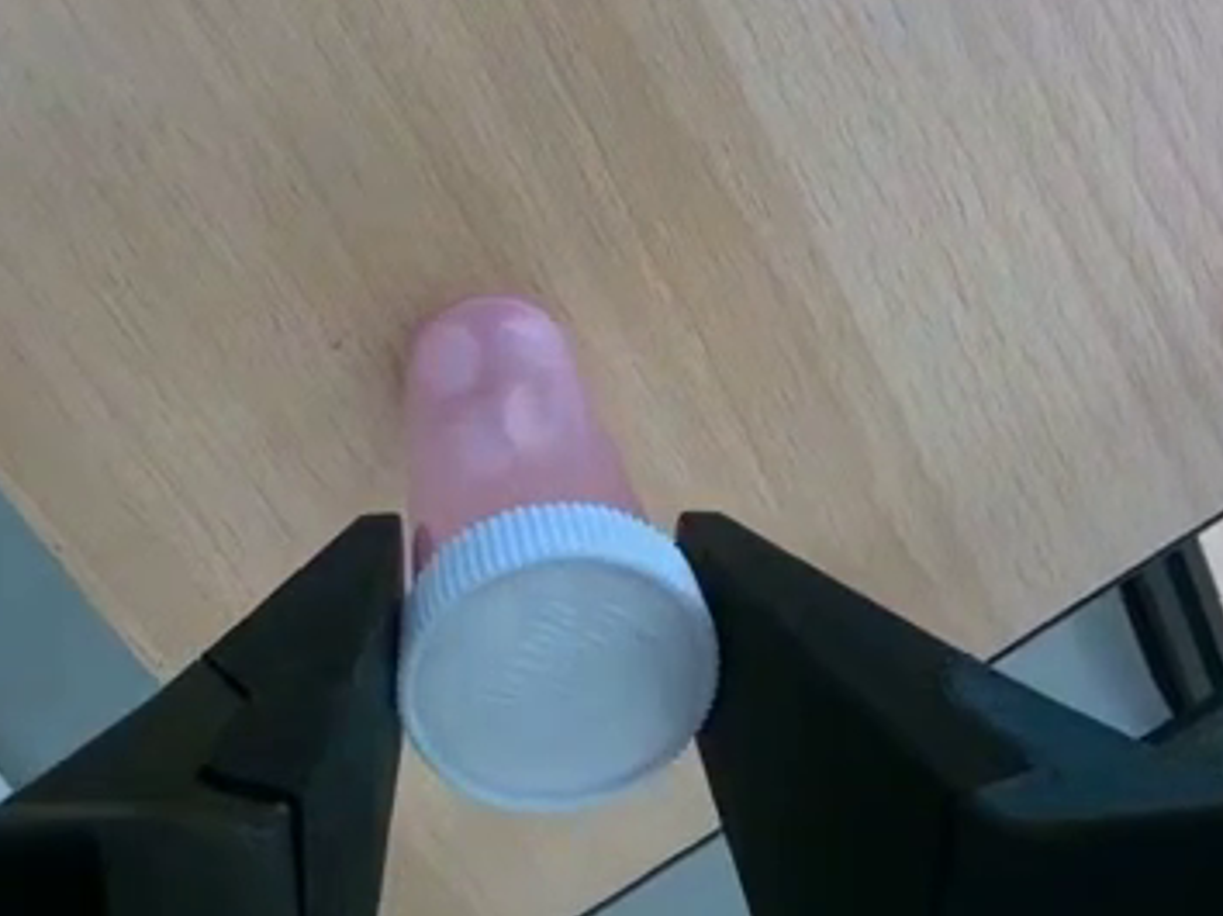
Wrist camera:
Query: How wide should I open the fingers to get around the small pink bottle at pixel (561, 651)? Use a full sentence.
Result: To fit around the small pink bottle at pixel (561, 651), the fingers should spread 2.0 centimetres.
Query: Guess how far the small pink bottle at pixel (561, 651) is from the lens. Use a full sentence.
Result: The small pink bottle at pixel (561, 651) has a depth from the camera of 8.6 centimetres.
